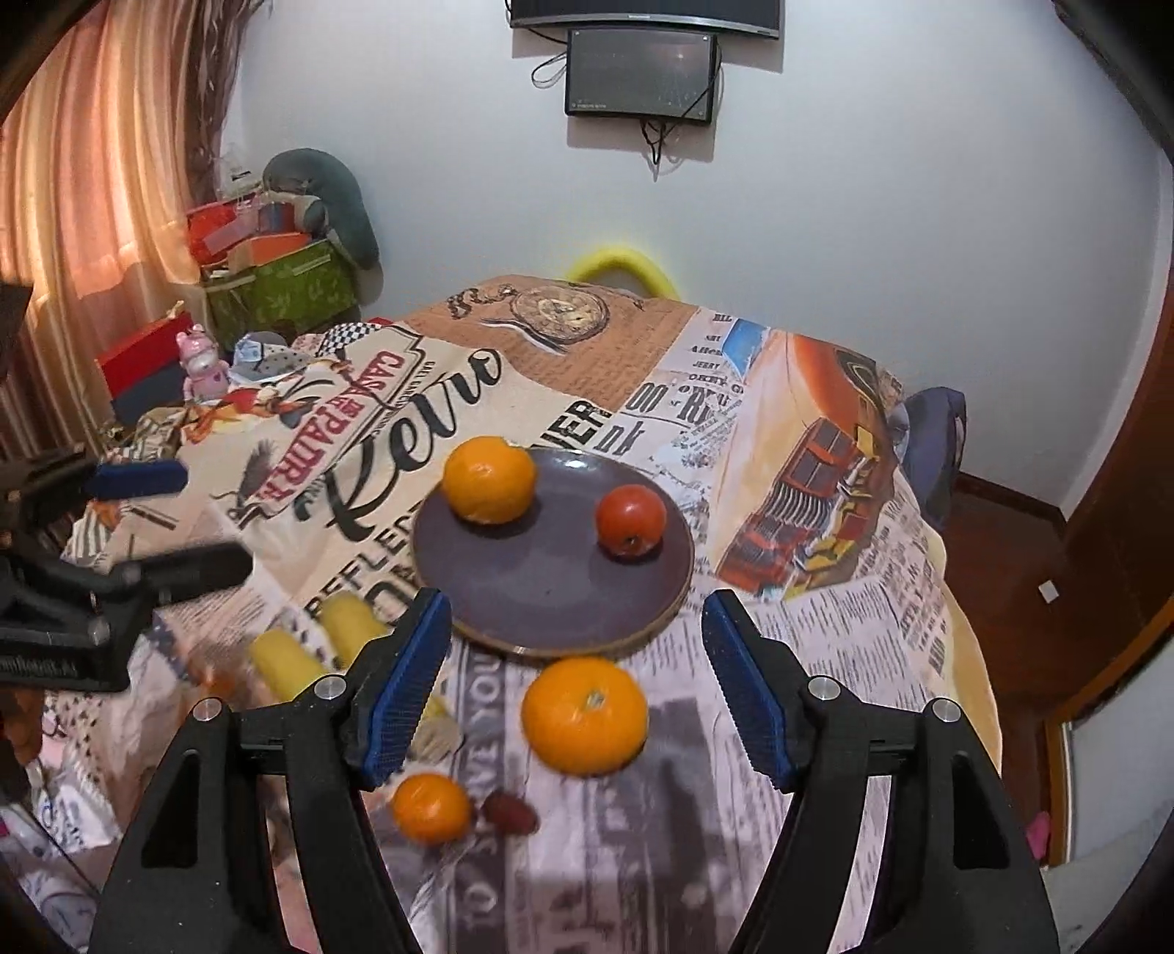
Operator: Seen from the wrist camera, is moving the smaller orange @ (431, 808) toward the red tomato @ (629, 522) a move to the right or to the left?
Robot: right
Operator: If the loose orange @ (585, 716) is the reference, is the red tomato @ (629, 522) closer to the camera or farther away?
Robot: farther
Operator: Does the red tomato @ (629, 522) measure narrower than 10 cm? Write 1 for yes and 0 for no.
Robot: 1
